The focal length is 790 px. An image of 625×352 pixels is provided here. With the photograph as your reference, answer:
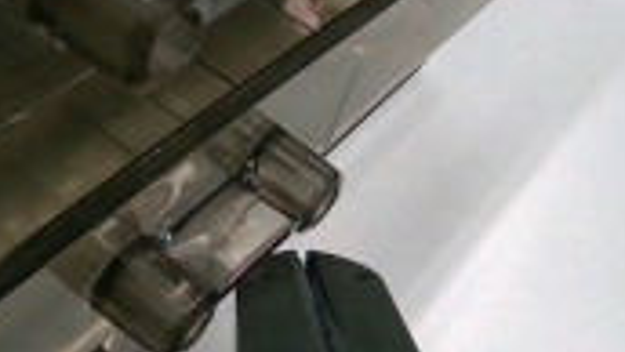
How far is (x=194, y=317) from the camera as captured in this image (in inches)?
3.28

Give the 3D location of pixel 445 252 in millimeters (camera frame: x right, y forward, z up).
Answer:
(29, 179, -17)

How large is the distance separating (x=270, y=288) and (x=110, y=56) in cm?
4.5

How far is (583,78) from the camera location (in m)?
0.236

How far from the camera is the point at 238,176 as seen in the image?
0.315 feet

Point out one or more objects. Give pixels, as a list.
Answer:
- clear handle [208,259]

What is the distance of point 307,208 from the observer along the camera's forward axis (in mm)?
99

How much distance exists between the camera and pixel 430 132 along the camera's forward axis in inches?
8.02

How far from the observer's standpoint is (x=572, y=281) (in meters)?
0.184

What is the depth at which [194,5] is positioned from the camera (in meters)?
0.062

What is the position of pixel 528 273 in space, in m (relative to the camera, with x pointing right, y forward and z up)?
(0.048, 0.182, -0.023)

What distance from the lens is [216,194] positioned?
0.308ft
